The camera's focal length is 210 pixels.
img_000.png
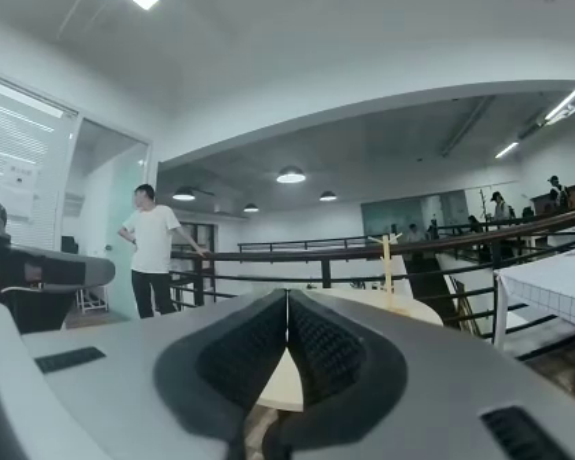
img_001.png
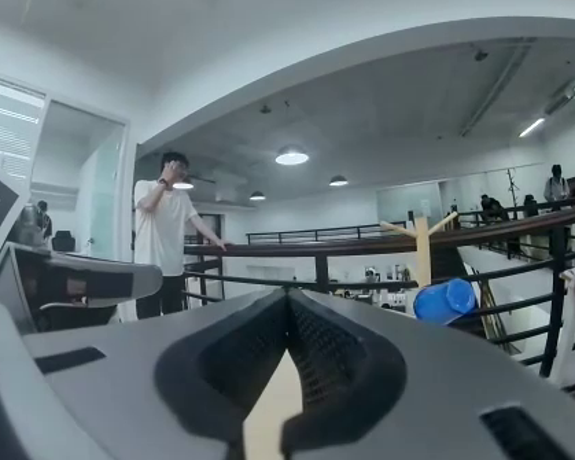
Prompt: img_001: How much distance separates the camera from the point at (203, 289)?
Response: I'd estimate 21.6ft.

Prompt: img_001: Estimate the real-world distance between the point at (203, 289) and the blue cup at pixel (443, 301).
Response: Around 23.7ft.

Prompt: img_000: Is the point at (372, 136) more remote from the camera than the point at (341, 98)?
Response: yes

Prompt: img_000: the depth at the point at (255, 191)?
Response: Somewhere near 24.3ft.

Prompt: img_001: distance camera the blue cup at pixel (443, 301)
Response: Depth: 0.8ft.

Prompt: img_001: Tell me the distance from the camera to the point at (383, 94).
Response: About 10.5ft.

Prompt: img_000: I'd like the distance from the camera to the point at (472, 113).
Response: 10.6ft, roughly.

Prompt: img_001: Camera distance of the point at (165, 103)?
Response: 5.9ft.

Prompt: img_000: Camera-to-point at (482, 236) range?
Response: Approximately 3.8ft.

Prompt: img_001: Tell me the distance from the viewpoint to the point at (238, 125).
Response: Depth: 13.1ft.

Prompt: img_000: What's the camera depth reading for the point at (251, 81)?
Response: Its depth is about 6.1ft.

